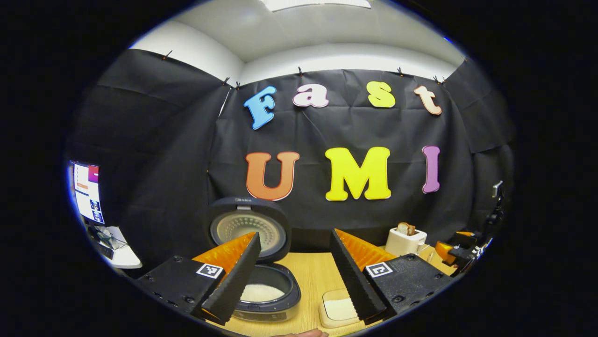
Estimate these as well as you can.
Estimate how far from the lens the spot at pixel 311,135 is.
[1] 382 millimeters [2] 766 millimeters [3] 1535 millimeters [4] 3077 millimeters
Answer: 2
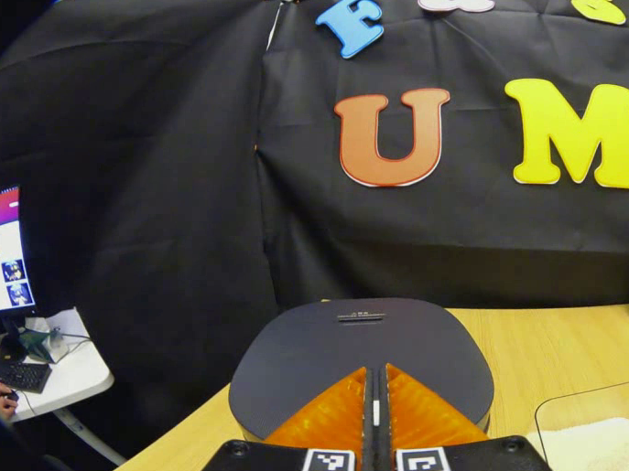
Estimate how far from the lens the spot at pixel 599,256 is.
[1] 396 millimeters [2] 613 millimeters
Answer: 1
